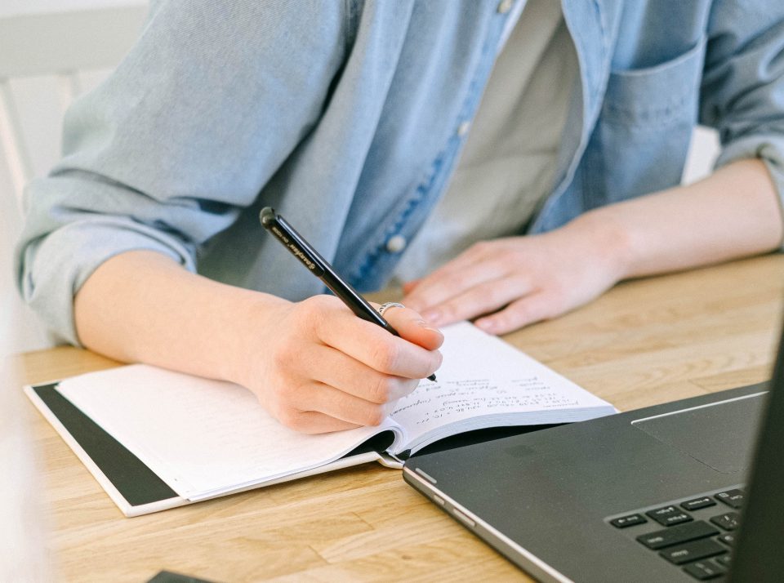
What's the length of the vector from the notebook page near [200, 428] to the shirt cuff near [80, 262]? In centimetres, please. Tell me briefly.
I get 17.2 cm.
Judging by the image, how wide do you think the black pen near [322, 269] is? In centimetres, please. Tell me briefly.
Something like 0.8 cm.
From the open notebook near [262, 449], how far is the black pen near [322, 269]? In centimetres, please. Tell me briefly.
9.6 cm
